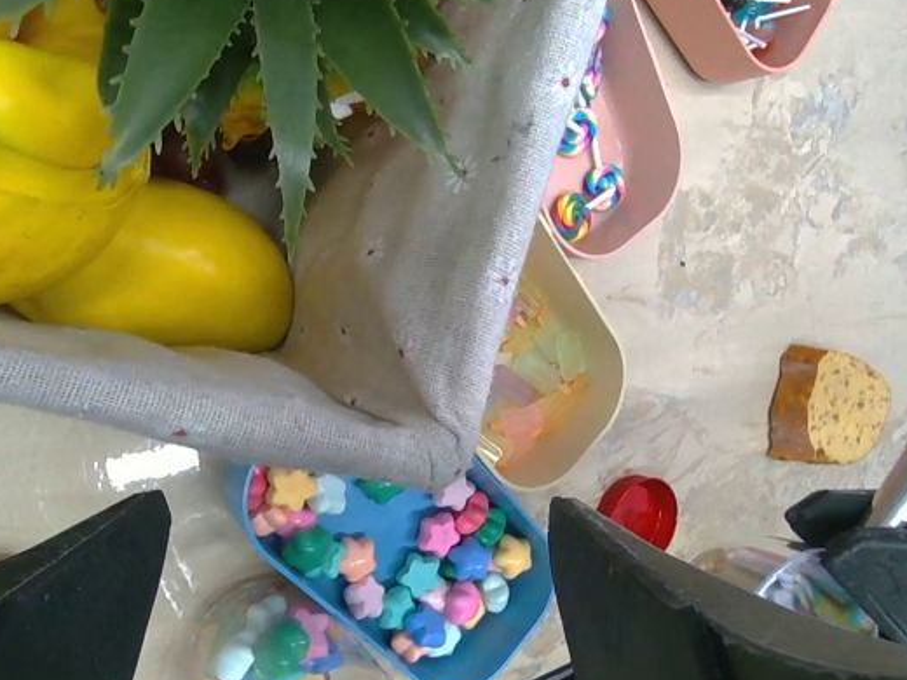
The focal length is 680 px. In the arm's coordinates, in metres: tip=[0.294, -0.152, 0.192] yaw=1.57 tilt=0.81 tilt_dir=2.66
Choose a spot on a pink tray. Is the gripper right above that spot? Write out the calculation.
Pink tray: pixel (639, 140)
Where the gripper would land: (196, 399)
Gap right in the picture ≈ 0.240 m
Gap up in the picture ≈ 0.133 m
Picture right, in the arm's axes = (cos(yaw), sin(yaw)) = (cos(1.57), sin(1.57)) = (0.001, 1.000)
Picture up, in the arm's axes = (-sin(yaw), cos(yaw)) = (-1.000, 0.001)
Move = gap right × picture right + gap up × picture up = 0.240 × (0.001, 1.000) + 0.133 × (-1.000, 0.001) = (-0.133, 0.240) m
Goal = tip + move = (0.294, -0.152) + (-0.133, 0.240) = (0.161, 0.088) m
Distance to move = √((-0.133)² + 0.240²) = 0.274 m
Lined up (within 0.02 m)? 0.274 ≥ 0.02, so no
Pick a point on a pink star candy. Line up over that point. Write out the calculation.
Pink star candy: pixel (438, 536)
Where the gripper would land: (196, 399)
Gap right in the picture ≈ 0.120 m
Gap up in the picture ≈ -0.078 m
Picture right, in the arm's axes = (cos(yaw), sin(yaw)) = (cos(1.57), sin(1.57)) = (0.001, 1.000)
Picture up, in the arm's axes = (-sin(yaw), cos(yaw)) = (-1.000, 0.001)
Move = gap right × picture right + gap up × picture up = 0.120 × (0.001, 1.000) + (-0.078) × (-1.000, 0.001) = (0.078, 0.120) m
Goal = tip + move = (0.294, -0.152) + (0.078, 0.120) = (0.372, -0.032) m
Distance to move = √(0.078² + 0.120²) = 0.143 m
Lined up before moving (within 0.02 m)? 0.143 ≥ 0.02, so no
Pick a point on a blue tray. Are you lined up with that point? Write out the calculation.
Blue tray: pixel (489, 646)
Where the gripper would land: (196, 399)
Gap right in the picture ≈ 0.149 m
Gap up in the picture ≈ -0.144 m
Picture right, in the arm's axes = (cos(yaw), sin(yaw)) = (cos(1.57), sin(1.57)) = (0.001, 1.000)
Picture up, in the arm's axes = (-sin(yaw), cos(yaw)) = (-1.000, 0.001)
Move = gap right × picture right + gap up × picture up = 0.149 × (0.001, 1.000) + (-0.144) × (-1.000, 0.001) = (0.144, 0.149) m
Goal = tip + move = (0.294, -0.152) + (0.144, 0.149) = (0.438, -0.003) m
Distance to move = √(0.144² + 0.149²) = 0.207 m
Lined up (within 0.02 m)? 0.207 ≥ 0.02, so no
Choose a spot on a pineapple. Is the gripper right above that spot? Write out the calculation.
Pineapple: pixel (197, 68)
Where the gripper would land: (196, 399)
Gap right in the picture ≈ -0.035 m
Gap up in the picture ≈ 0.080 m
Picture right, in the arm's axes = (cos(yaw), sin(yaw)) = (cos(1.57), sin(1.57)) = (0.001, 1.000)
Picture up, in the arm's axes = (-sin(yaw), cos(yaw)) = (-1.000, 0.001)
Move = gap right × picture right + gap up × picture up = -0.035 × (0.001, 1.000) + 0.080 × (-1.000, 0.001) = (-0.080, -0.035) m
Goal = tip + move = (0.294, -0.152) + (-0.080, -0.035) = (0.214, -0.187) m
Distance to move = √((-0.080)² + (-0.035)²) = 0.087 m
Lined up (within 0.02 m)? 0.087 ≥ 0.02, so no
